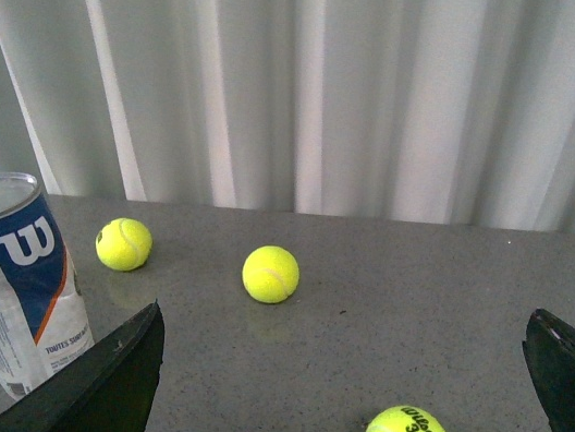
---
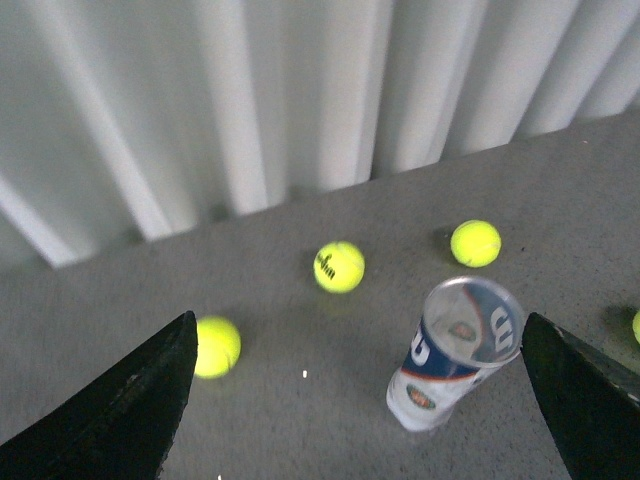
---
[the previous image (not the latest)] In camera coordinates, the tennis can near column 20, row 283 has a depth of 11.7 in.
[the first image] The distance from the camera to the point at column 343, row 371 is 17.0 in.
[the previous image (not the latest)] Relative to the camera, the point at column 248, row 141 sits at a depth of 26.3 in.
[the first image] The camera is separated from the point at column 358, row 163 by 26.6 in.
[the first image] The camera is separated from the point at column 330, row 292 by 21.1 in.
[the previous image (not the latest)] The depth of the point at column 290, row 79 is 24.8 in.
